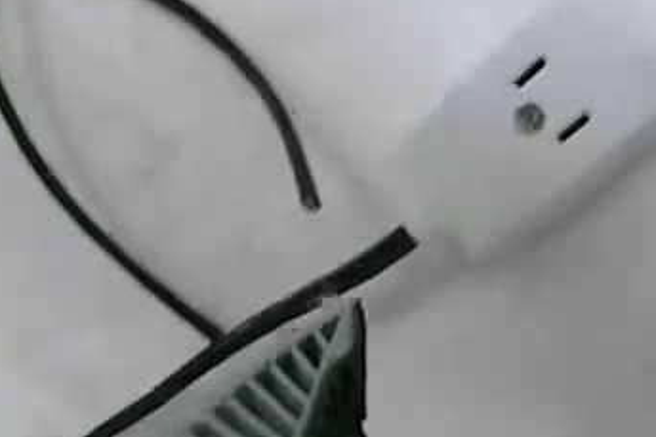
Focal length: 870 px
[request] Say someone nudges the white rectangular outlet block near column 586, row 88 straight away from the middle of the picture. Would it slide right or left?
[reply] right
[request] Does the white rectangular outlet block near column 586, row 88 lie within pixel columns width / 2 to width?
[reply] yes
